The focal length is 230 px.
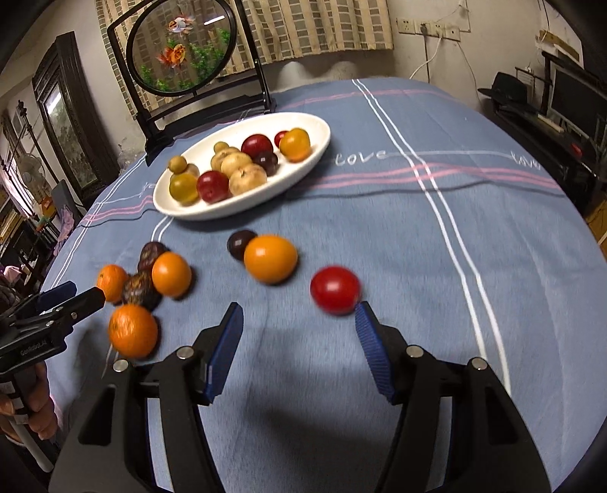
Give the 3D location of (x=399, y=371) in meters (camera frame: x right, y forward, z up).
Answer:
(0.034, 0.067, -0.043)

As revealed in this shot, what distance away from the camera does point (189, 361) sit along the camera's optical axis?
6.8 cm

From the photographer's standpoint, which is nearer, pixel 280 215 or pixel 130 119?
pixel 280 215

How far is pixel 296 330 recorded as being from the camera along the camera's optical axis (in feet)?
0.484

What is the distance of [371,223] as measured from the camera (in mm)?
191

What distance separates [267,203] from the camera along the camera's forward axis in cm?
24.0

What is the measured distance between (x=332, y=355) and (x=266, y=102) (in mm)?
502

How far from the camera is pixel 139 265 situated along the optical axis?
20.7 cm

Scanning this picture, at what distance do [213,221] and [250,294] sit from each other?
0.112m

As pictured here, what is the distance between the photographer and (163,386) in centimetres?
5.5

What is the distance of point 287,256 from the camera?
16.2cm

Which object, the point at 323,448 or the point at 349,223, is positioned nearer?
the point at 323,448

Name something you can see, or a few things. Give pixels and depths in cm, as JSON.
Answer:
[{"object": "orange-yellow fruit", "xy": [269, 258], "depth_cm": 15.9}, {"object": "red tomato", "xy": [334, 289], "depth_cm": 13.5}, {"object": "small dark plum", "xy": [240, 244], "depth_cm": 18.2}]

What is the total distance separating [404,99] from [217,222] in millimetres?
412

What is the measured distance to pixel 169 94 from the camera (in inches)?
16.74

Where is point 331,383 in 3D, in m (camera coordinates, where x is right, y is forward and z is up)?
(0.018, 0.120, -0.080)

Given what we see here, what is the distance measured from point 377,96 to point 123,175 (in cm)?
66.2

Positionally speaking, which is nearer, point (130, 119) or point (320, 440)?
point (320, 440)
